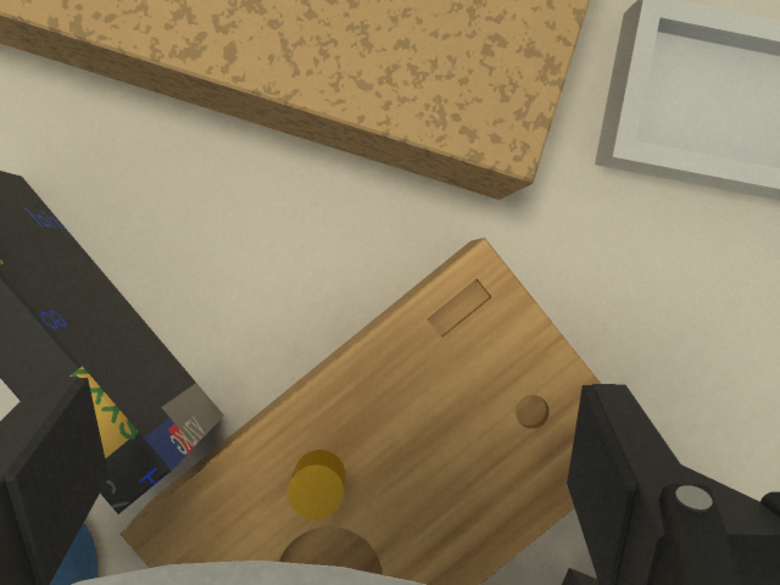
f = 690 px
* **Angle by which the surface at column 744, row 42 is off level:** 89°
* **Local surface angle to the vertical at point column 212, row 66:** 90°
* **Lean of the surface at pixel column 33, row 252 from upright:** 0°
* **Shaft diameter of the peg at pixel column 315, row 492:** 1.5 cm
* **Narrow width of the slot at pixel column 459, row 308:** 0.7 cm
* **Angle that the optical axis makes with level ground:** 87°
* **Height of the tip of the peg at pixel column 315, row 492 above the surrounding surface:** 1.6 cm
